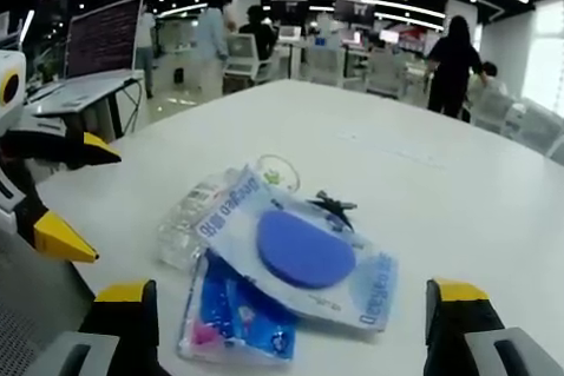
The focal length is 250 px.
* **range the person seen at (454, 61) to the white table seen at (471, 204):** 207.8 centimeters
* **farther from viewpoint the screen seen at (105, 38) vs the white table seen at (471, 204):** The screen
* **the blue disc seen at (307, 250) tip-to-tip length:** 10.1 centimeters
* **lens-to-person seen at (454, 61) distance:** 172.1 centimeters
